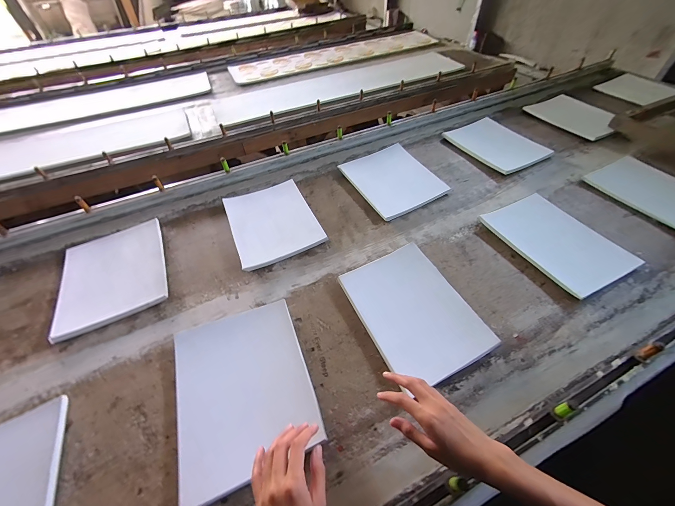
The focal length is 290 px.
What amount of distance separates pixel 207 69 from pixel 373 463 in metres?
2.019

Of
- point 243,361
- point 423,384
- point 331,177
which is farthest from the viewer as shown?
point 331,177

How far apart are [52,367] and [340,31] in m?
2.233

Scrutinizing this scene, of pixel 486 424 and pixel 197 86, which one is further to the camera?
pixel 197 86

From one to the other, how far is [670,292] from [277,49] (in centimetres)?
215.9

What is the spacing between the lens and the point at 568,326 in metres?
0.541

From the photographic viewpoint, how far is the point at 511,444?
424 millimetres

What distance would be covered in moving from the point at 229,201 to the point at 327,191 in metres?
0.279

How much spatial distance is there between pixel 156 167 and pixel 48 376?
84.1 centimetres

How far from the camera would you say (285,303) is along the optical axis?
0.586m

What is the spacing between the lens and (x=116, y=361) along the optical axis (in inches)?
21.22

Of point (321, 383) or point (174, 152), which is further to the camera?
point (174, 152)

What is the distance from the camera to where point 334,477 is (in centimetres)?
41.3

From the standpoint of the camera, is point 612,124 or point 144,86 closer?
point 612,124

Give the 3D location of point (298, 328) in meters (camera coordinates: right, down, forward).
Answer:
(-0.076, 0.148, 0.564)

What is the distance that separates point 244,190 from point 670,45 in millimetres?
2035

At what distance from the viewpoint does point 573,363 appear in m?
0.499

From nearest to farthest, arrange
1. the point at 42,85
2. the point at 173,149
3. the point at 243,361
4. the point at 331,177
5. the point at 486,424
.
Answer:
the point at 486,424
the point at 243,361
the point at 331,177
the point at 173,149
the point at 42,85

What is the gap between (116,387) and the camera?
0.504 metres

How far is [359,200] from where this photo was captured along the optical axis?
0.798 metres

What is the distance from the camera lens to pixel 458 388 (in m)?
0.481

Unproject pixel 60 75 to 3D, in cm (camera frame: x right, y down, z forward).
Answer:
(-163.3, -104.7, 170.0)

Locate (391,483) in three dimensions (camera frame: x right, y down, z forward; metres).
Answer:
(0.077, 0.325, 0.408)
